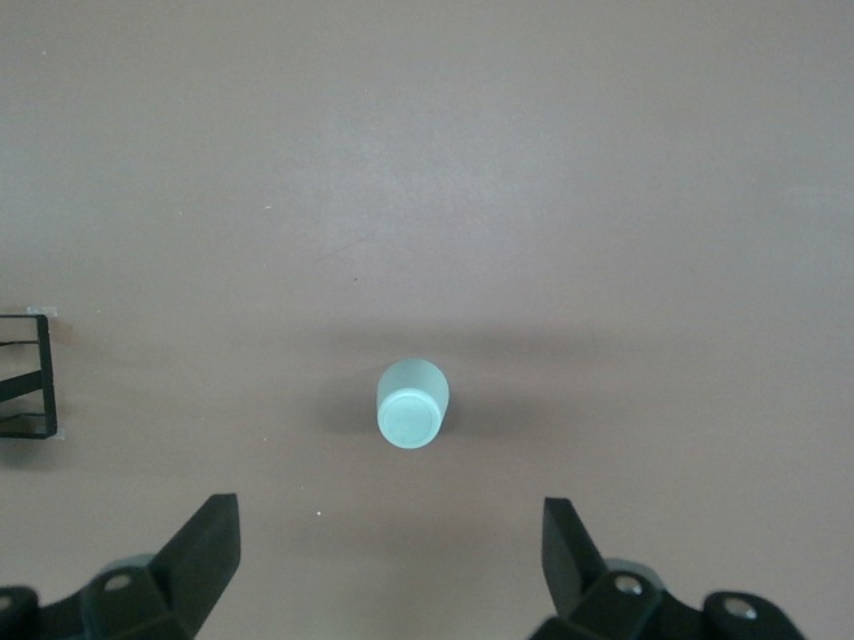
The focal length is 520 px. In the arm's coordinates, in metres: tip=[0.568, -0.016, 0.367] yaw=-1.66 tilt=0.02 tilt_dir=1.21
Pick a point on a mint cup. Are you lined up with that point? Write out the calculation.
Mint cup: at (414, 392)
Where the gripper would land: (423, 340)
Error right in the image ~ -0.006 m
Error up in the image ~ -0.033 m
Image right, in the arm's axes = (cos(yaw), sin(yaw)) = (cos(-1.66), sin(-1.66)) = (-0.089, -0.996)
Image up, in the arm's axes = (-sin(yaw), cos(yaw)) = (0.996, -0.089)
Move = error right * image right + error up * image up = -0.006 * (-0.089, -0.996) + (-0.033) * (0.996, -0.089) = (-0.032, 0.009) m
Goal = tip + move = (0.568, -0.016) + (-0.032, 0.009) = (0.536, -0.007) m
Length of the move = sqrt((-0.032)**2 + 0.009**2) = 0.033 m
Lined up (within 0.02 m)? 0.033 >= 0.02, so no
